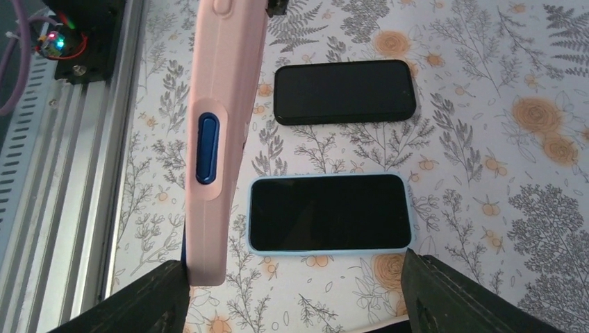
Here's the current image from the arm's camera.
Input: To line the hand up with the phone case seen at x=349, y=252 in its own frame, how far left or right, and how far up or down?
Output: It's 4.1 centimeters right and 10.7 centimeters down.
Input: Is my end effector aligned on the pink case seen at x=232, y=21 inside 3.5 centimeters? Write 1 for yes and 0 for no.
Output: 0
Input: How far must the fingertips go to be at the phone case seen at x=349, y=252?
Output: 17.7 centimeters in a straight line.
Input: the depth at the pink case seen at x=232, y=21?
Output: That's 6.6 centimeters.
